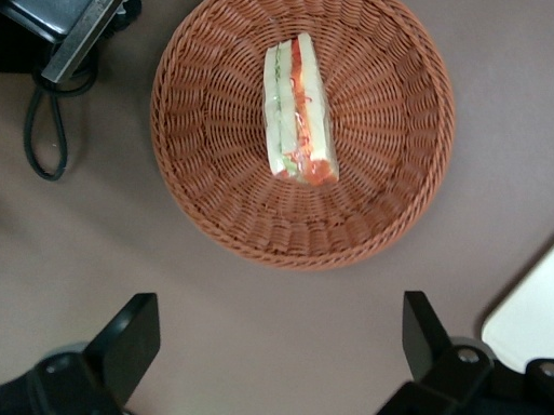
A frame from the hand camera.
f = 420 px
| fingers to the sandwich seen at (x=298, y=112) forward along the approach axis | 20.2 cm. |
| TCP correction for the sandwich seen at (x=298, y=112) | Left: 1.8 cm / up: 6.0 cm. |
